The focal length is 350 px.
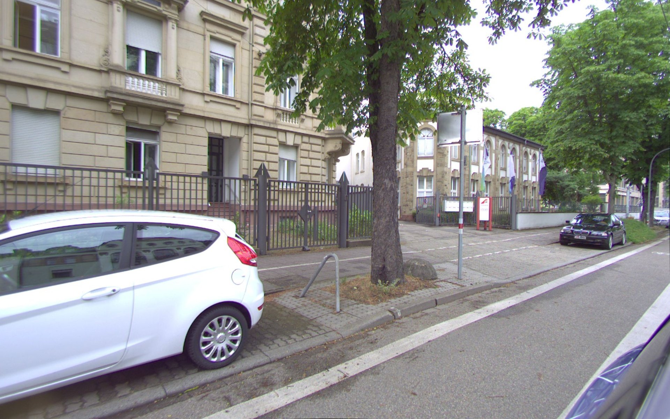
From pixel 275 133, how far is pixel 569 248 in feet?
42.2

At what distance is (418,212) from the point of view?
78.0 feet

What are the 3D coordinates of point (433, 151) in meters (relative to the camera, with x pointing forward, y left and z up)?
(25.98, -7.74, 3.90)

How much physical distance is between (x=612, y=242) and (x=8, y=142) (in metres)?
21.1

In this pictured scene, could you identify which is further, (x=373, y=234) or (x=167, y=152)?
(x=167, y=152)

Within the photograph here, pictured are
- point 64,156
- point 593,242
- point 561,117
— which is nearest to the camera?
point 64,156

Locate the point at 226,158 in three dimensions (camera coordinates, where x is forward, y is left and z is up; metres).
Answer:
(16.50, 4.93, 2.16)

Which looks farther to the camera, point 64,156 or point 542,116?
point 542,116

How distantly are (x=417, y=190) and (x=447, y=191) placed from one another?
2.12 m

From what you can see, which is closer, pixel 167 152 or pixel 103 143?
pixel 103 143

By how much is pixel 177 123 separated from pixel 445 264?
1087cm

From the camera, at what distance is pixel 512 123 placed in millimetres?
48414

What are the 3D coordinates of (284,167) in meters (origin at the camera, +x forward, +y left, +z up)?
(16.82, 2.25, 1.78)

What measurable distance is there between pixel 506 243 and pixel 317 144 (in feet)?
31.7

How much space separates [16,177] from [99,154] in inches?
89.3

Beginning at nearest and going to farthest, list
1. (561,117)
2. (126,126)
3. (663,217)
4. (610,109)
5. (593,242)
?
(126,126)
(593,242)
(610,109)
(561,117)
(663,217)

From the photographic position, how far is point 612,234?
44.3ft

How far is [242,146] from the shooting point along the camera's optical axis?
15153 millimetres

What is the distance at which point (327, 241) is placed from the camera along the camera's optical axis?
12.1m

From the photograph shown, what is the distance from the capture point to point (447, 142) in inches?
292

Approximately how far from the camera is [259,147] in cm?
1546

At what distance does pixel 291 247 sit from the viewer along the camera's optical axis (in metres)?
9.80

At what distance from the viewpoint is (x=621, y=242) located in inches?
610
